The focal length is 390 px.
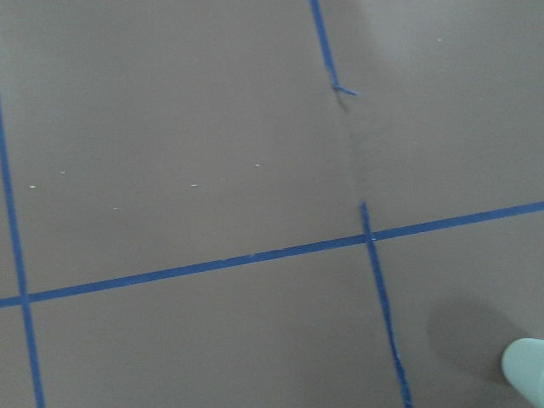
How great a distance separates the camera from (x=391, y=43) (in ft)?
1.51

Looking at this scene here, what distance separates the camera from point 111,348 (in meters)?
0.44

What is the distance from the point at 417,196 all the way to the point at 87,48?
42.6cm

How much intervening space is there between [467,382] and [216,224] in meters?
0.32

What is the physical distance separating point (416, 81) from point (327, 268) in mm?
238

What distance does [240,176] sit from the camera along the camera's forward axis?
0.45 meters

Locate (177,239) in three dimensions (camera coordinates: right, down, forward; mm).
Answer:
(-108, 38, 451)

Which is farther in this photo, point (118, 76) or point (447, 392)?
point (118, 76)

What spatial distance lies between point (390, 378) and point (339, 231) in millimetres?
168

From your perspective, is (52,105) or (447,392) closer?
(447,392)

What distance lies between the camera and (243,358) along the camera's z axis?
43.6cm

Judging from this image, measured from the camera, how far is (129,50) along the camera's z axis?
47.2 centimetres

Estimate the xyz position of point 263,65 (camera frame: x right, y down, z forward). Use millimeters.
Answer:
(-11, -165, 463)

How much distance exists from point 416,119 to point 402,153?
4.3 cm

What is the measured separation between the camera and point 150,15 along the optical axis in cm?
47.4

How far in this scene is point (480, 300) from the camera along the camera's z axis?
43.0 centimetres

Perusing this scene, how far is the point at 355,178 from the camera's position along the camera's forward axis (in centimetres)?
44.8

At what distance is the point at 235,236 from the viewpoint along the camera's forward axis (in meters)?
0.45

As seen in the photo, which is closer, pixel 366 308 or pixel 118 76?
pixel 366 308

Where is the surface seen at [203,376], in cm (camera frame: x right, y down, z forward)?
(-7.6, 18.9, 43.7)

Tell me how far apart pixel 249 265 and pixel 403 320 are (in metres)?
0.18
